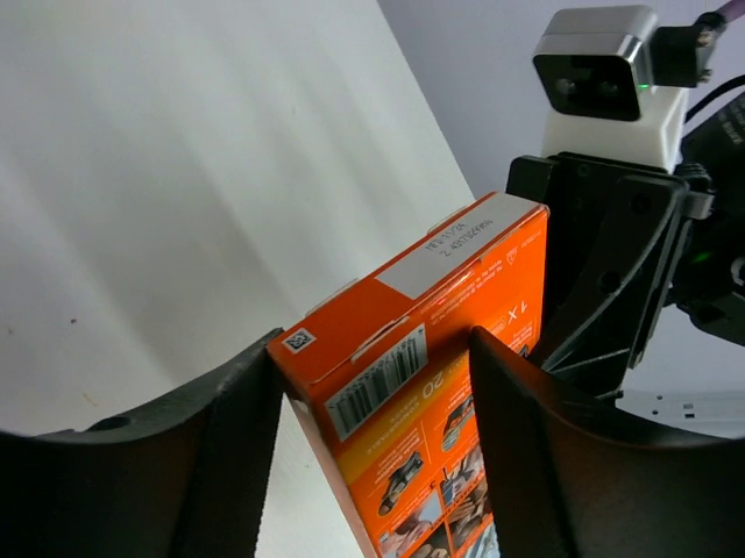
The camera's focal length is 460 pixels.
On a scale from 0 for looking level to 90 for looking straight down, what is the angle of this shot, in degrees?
39°

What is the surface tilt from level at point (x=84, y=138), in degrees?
0°

